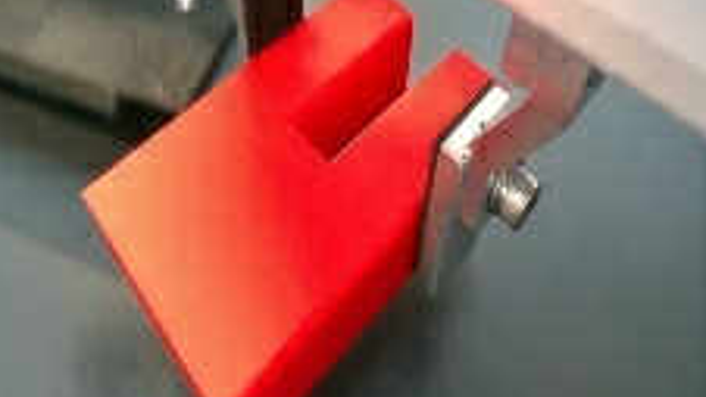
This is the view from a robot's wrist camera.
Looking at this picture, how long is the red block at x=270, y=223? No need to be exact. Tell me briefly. Looks like 0.11 m.
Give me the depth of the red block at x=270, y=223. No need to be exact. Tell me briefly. Maybe 0.13 m.
